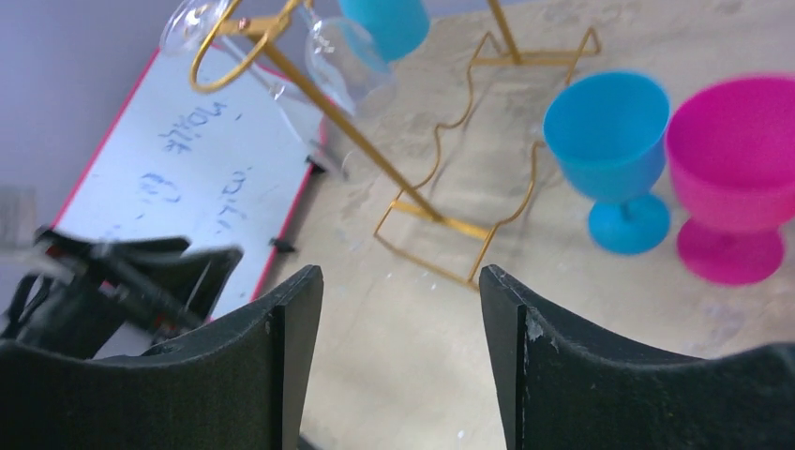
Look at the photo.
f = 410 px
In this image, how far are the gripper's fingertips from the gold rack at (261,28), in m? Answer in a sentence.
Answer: Measured from the fingertips, the gold rack at (261,28) is 0.19 m away.
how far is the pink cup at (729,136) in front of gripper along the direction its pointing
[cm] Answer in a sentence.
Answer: For the fingertips to be even with the pink cup at (729,136), the arm must advance 14 cm.
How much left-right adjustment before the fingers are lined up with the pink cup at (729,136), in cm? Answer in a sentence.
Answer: The TCP must translate sideways to align with the pink cup at (729,136), by 23 cm right.
